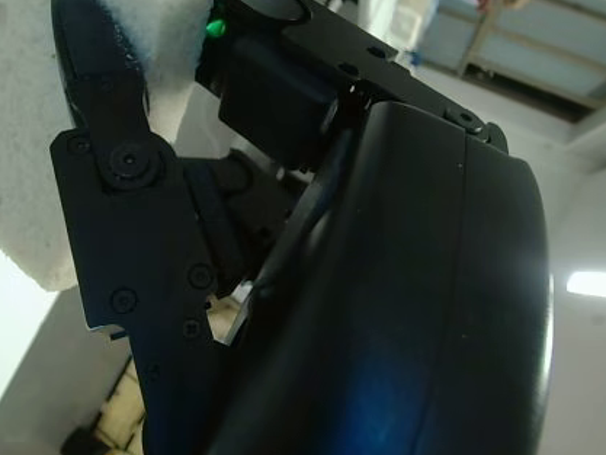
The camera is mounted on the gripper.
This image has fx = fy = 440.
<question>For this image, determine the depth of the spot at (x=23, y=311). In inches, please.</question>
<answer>The depth is 22.6 inches.</answer>
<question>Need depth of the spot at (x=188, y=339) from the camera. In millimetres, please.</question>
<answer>Around 69 millimetres.</answer>
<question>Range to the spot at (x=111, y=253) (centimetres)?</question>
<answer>Close to 7.0 centimetres.</answer>
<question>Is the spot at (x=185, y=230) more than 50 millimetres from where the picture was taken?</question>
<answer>Yes</answer>
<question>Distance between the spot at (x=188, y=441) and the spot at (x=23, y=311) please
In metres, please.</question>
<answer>About 0.635 metres.</answer>
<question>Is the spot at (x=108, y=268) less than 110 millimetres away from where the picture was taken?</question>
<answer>Yes</answer>
